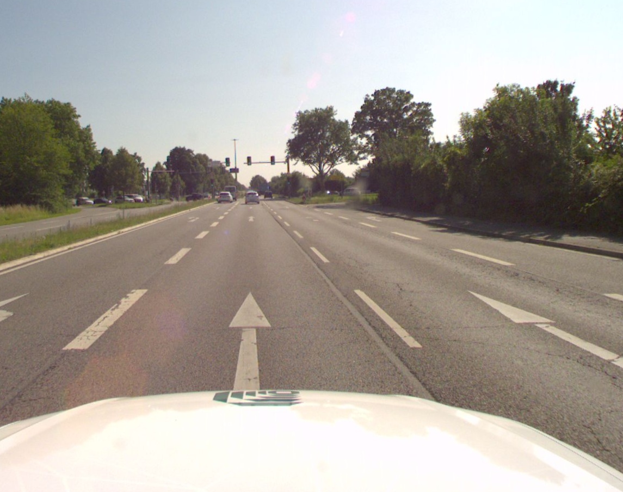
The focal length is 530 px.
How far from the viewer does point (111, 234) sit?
59.7 ft

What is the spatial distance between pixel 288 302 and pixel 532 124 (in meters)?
17.4

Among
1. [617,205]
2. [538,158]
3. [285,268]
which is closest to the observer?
[285,268]

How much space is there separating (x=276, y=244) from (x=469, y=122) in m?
14.5

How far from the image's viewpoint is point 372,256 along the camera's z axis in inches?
491

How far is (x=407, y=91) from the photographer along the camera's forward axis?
58153 mm

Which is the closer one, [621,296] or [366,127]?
[621,296]

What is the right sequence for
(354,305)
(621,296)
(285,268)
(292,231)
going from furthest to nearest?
(292,231)
(285,268)
(621,296)
(354,305)

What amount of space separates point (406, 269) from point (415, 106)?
4806 cm

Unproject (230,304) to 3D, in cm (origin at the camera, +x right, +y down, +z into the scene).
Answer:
(-115, 78, 727)

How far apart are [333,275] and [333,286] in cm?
104

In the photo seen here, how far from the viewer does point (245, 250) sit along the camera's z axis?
1369 centimetres

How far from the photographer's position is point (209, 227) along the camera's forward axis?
22208 mm

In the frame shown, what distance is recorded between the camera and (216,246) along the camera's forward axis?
14.5m

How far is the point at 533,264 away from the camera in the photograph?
11.5 metres

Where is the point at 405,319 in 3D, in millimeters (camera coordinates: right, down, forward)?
(1059, 833, 6537)

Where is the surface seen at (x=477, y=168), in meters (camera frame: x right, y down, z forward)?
(8.24, -3.94, 27.82)

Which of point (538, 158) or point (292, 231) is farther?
point (538, 158)

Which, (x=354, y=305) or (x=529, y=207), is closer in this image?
(x=354, y=305)

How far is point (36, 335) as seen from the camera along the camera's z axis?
558cm

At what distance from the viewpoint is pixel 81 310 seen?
6.81 metres

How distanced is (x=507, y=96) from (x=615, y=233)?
9.50 metres

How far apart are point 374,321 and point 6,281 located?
658 centimetres
